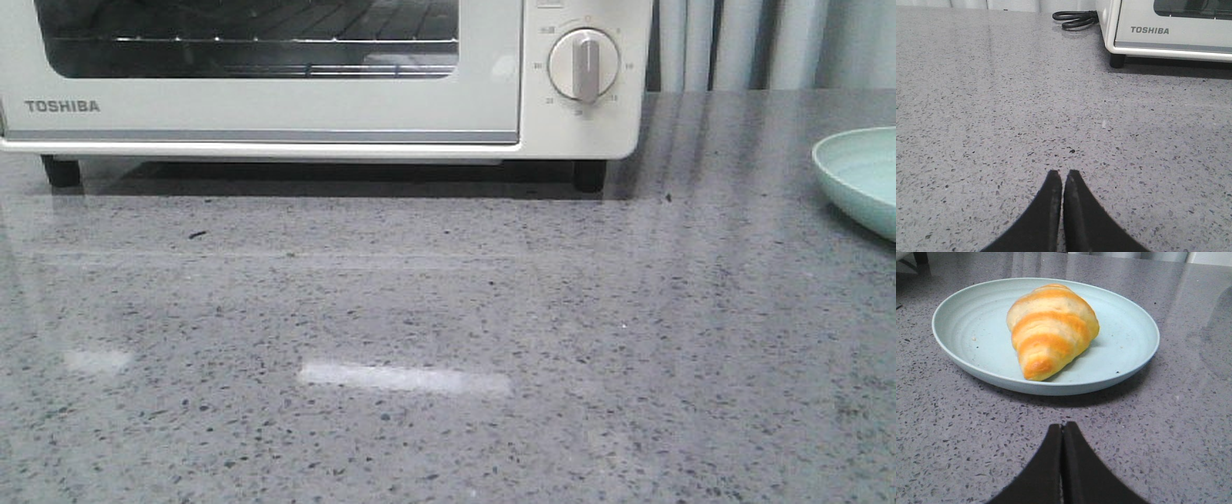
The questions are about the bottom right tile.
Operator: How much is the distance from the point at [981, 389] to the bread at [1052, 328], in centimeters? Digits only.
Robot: 7.1
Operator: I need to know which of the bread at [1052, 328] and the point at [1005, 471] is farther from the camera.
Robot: bread at [1052, 328]
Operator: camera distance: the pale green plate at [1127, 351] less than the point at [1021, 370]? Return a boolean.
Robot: false
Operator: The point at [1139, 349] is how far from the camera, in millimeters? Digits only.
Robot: 244
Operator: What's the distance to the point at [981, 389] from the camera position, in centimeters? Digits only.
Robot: 19.3
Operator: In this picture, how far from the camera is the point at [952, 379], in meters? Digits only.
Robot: 0.199
